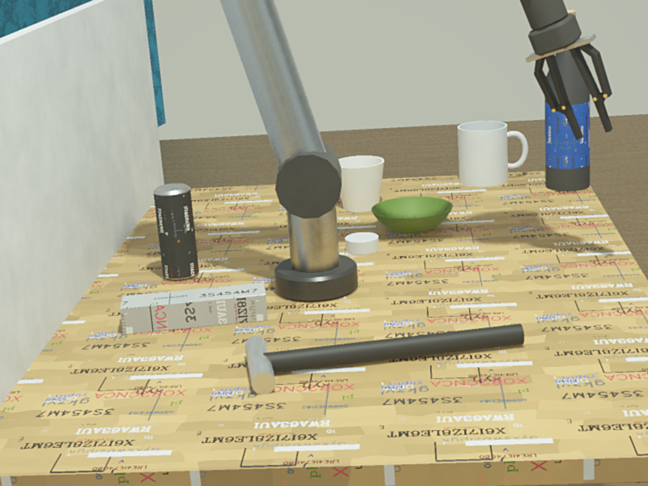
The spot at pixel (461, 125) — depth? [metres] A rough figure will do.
Measured from the camera, the spot at pixel (461, 125) is 2.1 m away.
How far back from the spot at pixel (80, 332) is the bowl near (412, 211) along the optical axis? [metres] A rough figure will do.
Subtracting the depth of the spot at pixel (80, 332) from that of the bowl near (412, 211) gives 0.4 m.
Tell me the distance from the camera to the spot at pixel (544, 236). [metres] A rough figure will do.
The camera is separated from the spot at pixel (544, 236) by 1.8 m.
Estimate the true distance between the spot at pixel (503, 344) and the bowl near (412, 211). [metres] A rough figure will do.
Going straight from the spot at pixel (503, 344) to the bowl near (412, 211) covers 0.6 m.
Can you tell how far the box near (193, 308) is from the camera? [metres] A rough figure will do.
Measured from the camera, the box near (193, 308) is 1.5 m away.
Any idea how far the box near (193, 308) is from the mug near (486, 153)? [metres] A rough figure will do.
As the crow flies, the box near (193, 308) to the mug near (486, 153) is 0.8 m.
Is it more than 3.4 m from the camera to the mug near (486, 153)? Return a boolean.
false
